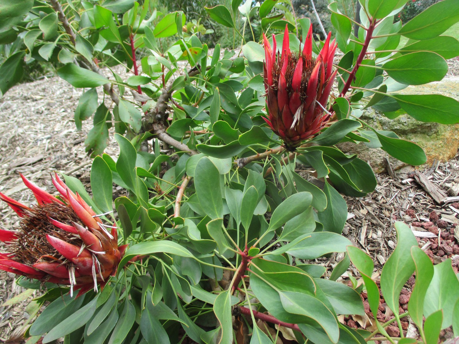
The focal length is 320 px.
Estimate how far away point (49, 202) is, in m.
0.340
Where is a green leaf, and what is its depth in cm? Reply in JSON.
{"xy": [397, 267], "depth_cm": 31.6}
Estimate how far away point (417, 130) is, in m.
0.704
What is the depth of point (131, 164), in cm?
39.8
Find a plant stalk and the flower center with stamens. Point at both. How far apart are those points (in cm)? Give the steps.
Plant stalk: pixel (267, 318), depth ≈ 37.5 cm
Flower center with stamens: pixel (37, 233), depth ≈ 31.6 cm
Gap across the image ≈ 26.1 cm
Depth gap = 37.5 − 31.6 = 5.9 cm
Distance = √(gap across the image² + depth gap²) = √(26.1² + 5.9²) = 26.8 cm
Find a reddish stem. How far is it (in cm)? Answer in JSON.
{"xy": [360, 57], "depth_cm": 40.7}
